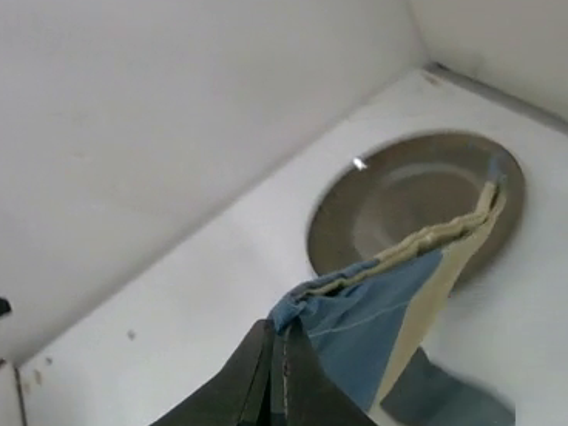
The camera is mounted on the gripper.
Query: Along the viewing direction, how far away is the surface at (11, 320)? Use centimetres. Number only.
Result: 82.3
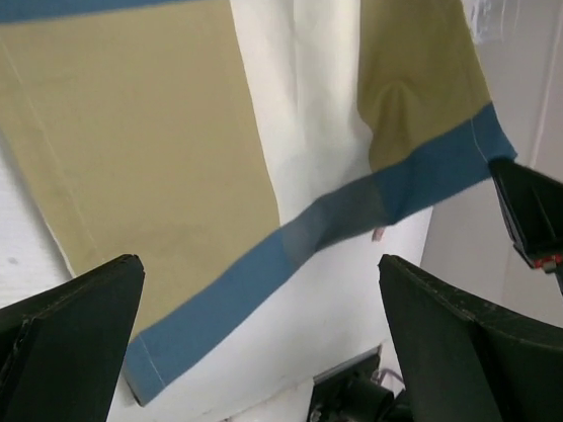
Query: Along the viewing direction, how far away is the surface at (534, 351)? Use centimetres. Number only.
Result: 6.1
